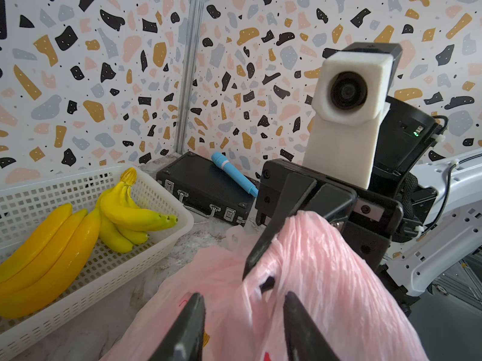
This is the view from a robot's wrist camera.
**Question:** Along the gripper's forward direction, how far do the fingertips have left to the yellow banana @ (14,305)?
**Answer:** 11.1 cm

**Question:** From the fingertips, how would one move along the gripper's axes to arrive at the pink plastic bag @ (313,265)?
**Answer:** 3.1 cm right, then 1.8 cm up, then 0.5 cm forward

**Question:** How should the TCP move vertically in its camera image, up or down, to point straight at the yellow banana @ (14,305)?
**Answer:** down

